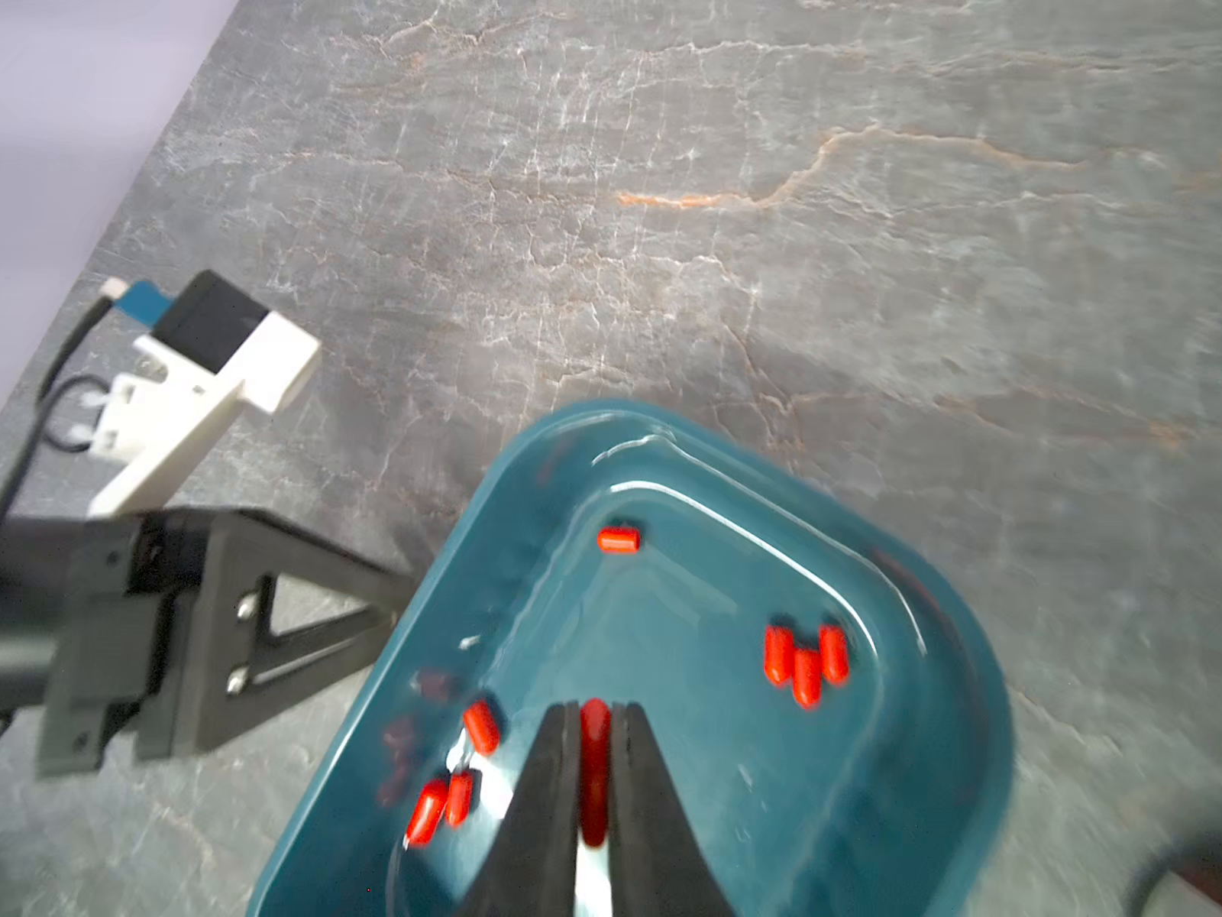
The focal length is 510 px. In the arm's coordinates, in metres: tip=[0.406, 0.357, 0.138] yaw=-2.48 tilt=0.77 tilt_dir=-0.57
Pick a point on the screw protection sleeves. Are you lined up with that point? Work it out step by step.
Screw protection sleeves: at (595, 737)
Spot straight below the gripper: (590, 740)
Gap right in the image ~ 0.004 m
Gap up in the image ~ 0.002 m
Image right, in the arm's axes = (cos(yaw), sin(yaw)) = (cos(-2.48), sin(-2.48)) = (-0.789, -0.614)
Image up, in the arm's axes = (-sin(yaw), cos(yaw)) = (0.614, -0.789)
Move = gap right * image right + gap up * image up = 0.004 * (-0.789, -0.614) + 0.002 * (0.614, -0.789) = (-0.002, -0.004) m
Goal = tip + move = (0.406, 0.357) + (-0.002, -0.004) = (0.404, 0.353) m
Distance to move = sqrt((-0.002)**2 + (-0.004)**2) = 0.004 m
Lined up (within 0.02 m)? 0.004 < 0.02, so yes
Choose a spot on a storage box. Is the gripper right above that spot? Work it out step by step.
Storage box: at (971, 699)
Spot straight below the gripper: (590, 740)
Gap right in the image ~ 0.082 m
Gap up in the image ~ 0.000 m
Image right, in the arm's axes = (cos(yaw), sin(yaw)) = (cos(-2.48), sin(-2.48)) = (-0.789, -0.614)
Image up, in the arm's axes = (-sin(yaw), cos(yaw)) = (0.614, -0.789)
Move = gap right * image right + gap up * image up = 0.082 * (-0.789, -0.614) + 0.000 * (0.614, -0.789) = (-0.065, -0.050) m
Goal = tip + move = (0.406, 0.357) + (-0.065, -0.050) = (0.341, 0.307) m
Distance to move = sqrt((-0.065)**2 + (-0.050)**2) = 0.082 m
Lined up (within 0.02 m)? 0.082 >= 0.02, so no
